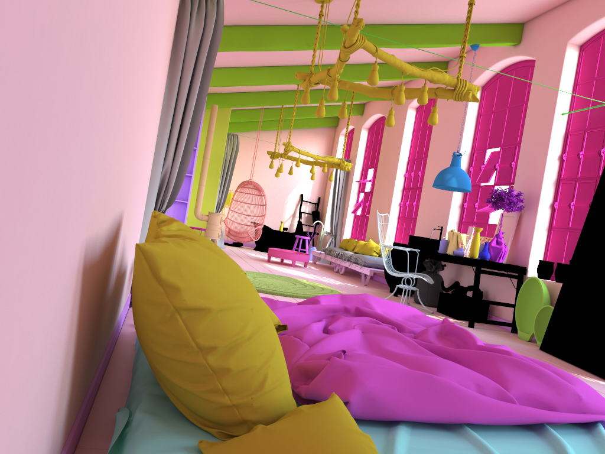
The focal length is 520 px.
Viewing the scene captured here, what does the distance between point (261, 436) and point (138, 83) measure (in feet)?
4.53

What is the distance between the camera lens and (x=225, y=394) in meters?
1.51

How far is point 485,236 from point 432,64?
10.9ft

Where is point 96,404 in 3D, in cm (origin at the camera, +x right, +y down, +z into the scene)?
(-85, 71, 217)

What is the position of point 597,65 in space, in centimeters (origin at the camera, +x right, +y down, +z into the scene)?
(343, -196, 611)

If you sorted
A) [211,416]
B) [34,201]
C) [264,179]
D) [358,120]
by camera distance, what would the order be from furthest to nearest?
[264,179]
[358,120]
[211,416]
[34,201]

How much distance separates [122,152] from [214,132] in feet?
31.7

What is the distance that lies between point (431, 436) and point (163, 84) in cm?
335

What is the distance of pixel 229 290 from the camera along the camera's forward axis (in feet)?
5.10

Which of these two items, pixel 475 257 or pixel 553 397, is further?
pixel 475 257

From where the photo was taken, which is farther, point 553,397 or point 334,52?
point 334,52

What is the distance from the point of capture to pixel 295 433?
1382mm

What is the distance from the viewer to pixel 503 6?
6426 mm

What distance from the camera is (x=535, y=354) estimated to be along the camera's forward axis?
511cm

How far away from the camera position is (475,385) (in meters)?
2.04

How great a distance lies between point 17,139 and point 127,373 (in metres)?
2.20

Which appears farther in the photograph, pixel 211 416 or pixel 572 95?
pixel 572 95

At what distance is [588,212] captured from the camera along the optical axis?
17.8 feet

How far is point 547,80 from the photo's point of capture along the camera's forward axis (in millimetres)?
6578

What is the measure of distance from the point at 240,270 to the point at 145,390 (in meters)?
0.54

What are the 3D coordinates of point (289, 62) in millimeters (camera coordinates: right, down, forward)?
(-210, -2699, 8288)

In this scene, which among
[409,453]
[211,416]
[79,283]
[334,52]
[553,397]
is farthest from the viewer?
[334,52]

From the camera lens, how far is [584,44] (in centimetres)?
635
